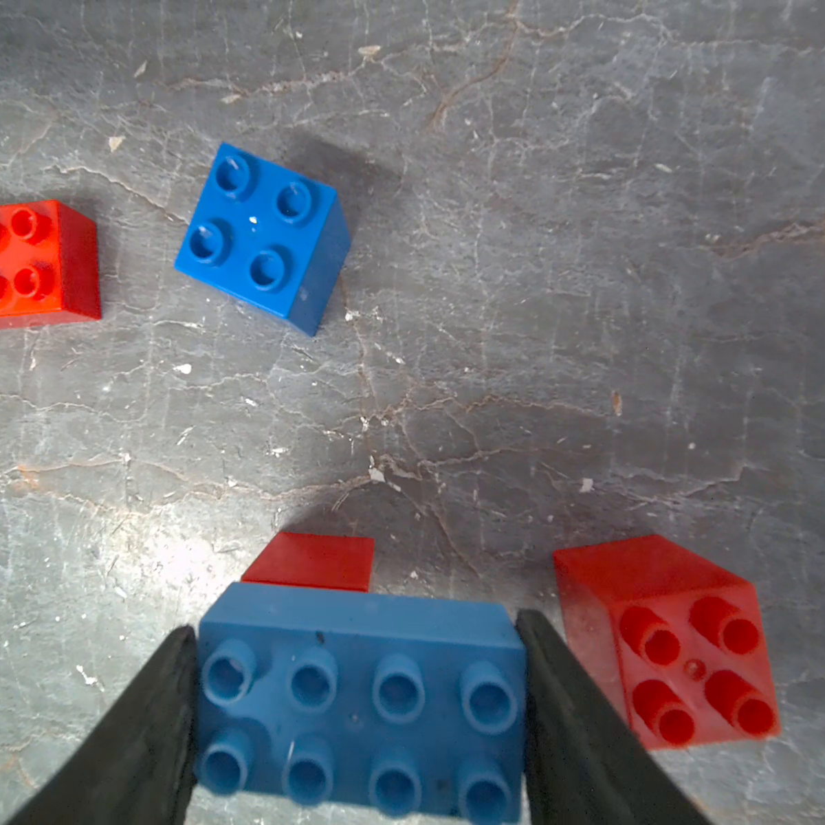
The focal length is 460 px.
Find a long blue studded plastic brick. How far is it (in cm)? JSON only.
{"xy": [361, 702], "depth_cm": 9.1}
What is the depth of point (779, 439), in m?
0.139
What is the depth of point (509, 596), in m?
0.146
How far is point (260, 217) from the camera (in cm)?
11.5
